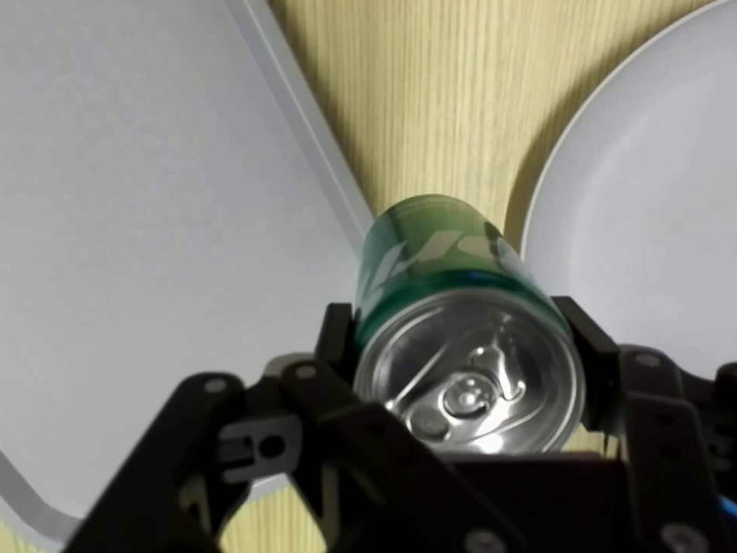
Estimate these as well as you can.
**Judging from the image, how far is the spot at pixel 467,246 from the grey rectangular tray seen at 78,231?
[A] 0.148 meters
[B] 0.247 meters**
[B] 0.247 meters

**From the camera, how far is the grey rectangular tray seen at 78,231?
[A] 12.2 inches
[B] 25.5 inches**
[A] 12.2 inches

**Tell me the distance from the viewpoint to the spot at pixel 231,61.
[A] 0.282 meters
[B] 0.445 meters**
[A] 0.282 meters

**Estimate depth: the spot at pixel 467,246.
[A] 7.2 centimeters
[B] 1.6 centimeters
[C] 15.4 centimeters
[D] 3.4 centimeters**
[C] 15.4 centimeters

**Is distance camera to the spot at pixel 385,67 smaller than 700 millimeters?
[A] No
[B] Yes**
[B] Yes

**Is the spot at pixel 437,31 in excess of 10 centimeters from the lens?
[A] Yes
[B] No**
[A] Yes

